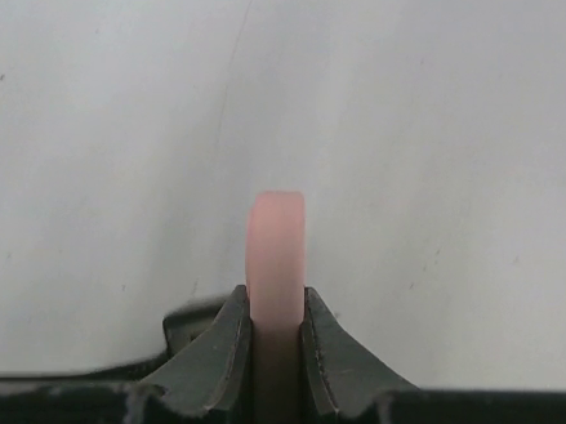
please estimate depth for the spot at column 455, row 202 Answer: The camera is 37.2cm from the spot at column 455, row 202.
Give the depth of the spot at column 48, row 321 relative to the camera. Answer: 36.8cm, roughly.
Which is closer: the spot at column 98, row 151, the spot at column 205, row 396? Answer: The spot at column 205, row 396 is the nearer one.
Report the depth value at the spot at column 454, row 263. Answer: Roughly 35.6cm from the viewpoint.
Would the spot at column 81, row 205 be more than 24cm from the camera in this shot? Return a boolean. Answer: true
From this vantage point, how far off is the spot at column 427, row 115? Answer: Close to 39.9cm.
